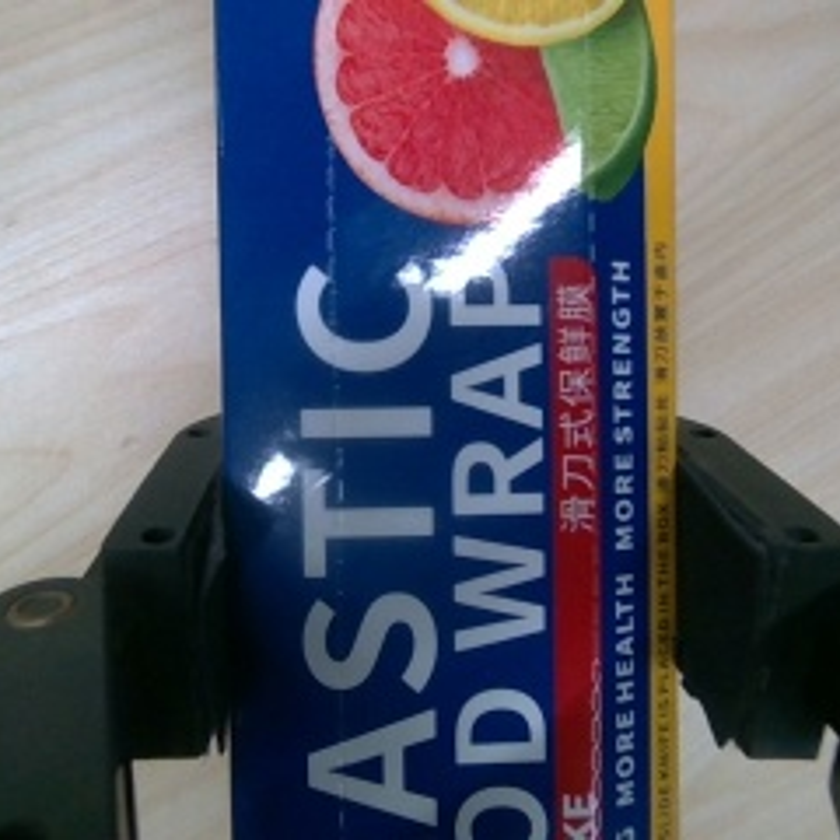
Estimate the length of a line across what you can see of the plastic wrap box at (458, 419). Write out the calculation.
True size ≈ 4.9 cm
Edges: (224, 421), (672, 418)
Apparent size = √((672 − 224)² + (421 − 418)²) = 448 px
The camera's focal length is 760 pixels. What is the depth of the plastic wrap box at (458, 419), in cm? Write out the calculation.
Depth = focal length × true size / apparent size = 760 × 4.9 / 448 = 8.3 cm
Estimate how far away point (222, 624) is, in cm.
8.1
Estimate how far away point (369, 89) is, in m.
0.082
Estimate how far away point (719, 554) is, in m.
0.077
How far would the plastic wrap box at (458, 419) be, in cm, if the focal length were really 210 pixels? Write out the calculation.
Depth = focal length × true size / apparent size = 210 × 4.9 / 448 = 2.3 cm
